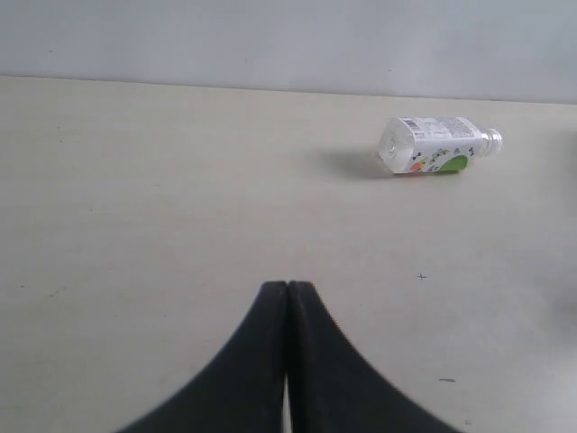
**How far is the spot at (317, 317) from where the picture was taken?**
9.5 cm

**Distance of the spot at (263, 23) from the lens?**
62.1 cm

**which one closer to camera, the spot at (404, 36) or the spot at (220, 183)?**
the spot at (220, 183)

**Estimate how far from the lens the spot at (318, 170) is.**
54.3 cm

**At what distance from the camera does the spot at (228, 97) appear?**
64.4 cm

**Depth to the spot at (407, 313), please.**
39.5 cm

